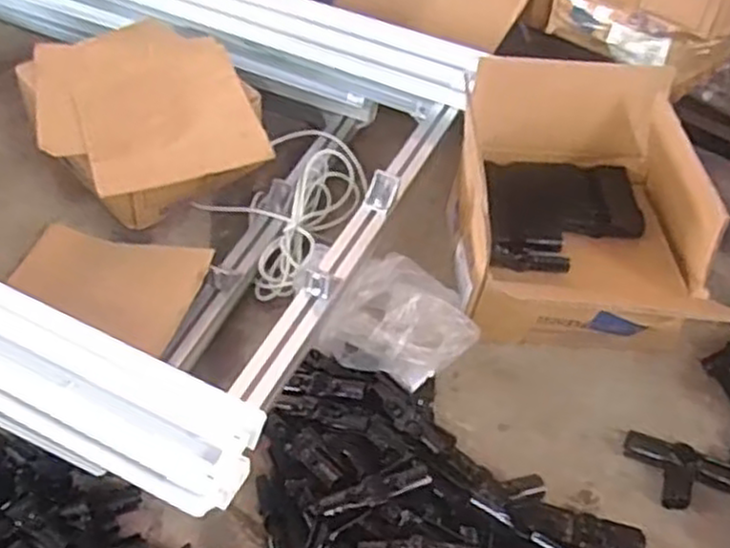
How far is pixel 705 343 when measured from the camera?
1.128 m

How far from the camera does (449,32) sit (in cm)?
144.8

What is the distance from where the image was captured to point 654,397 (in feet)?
3.375

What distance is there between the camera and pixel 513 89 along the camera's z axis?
1179 millimetres

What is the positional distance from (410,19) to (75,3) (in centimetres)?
83.3

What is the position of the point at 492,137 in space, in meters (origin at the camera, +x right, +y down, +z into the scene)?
(0.202, -0.216, 1.210)

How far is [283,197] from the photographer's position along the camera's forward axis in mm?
1180

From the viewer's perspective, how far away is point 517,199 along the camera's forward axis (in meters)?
1.134

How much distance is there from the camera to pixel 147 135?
113.4 centimetres

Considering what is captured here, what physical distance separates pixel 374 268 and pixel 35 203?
61.2 cm

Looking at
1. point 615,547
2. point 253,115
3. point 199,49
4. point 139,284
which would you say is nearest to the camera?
point 615,547

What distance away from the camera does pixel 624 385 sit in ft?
3.420

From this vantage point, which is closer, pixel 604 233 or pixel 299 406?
pixel 299 406

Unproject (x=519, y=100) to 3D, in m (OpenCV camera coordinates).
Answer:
(0.240, -0.269, 1.189)

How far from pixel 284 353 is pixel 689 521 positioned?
20.83 inches

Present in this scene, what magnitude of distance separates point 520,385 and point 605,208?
1.020ft

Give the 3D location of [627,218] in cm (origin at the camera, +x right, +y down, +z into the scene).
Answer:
(39.7, -8.4, 116.0)

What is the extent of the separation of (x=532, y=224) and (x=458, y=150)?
0.197 m

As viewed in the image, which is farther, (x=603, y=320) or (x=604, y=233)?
(x=604, y=233)

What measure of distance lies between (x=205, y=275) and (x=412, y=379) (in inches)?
12.45

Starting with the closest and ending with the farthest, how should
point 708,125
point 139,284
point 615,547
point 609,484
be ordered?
point 615,547
point 609,484
point 139,284
point 708,125

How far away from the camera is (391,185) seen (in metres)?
1.055

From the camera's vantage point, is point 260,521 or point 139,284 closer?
point 260,521
